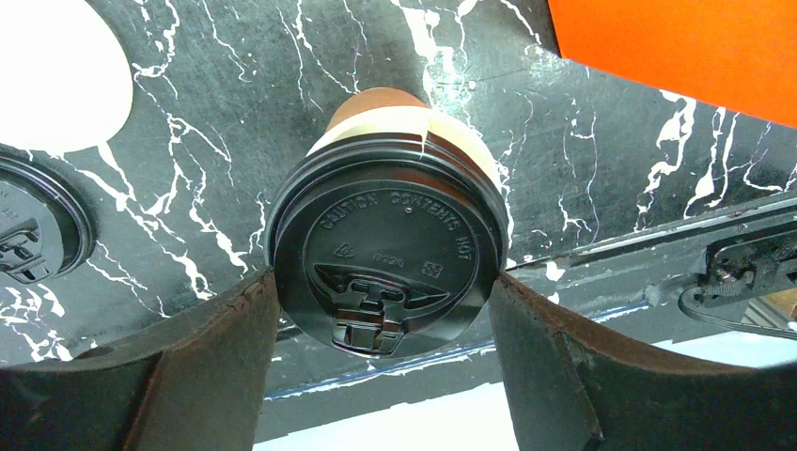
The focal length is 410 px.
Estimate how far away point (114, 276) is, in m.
0.283
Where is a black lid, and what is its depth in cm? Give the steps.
Location: (385, 249)
Opposite edges: (267, 245), (506, 245)
Size in pixels = 506 - 267 = 239 px
Actual size ≈ 8.0 cm
Distance from the camera = focal length × actual size / size in pixels = 410 × 8.0 / 239 = 13.7 cm
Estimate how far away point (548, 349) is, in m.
0.092
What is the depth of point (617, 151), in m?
0.272
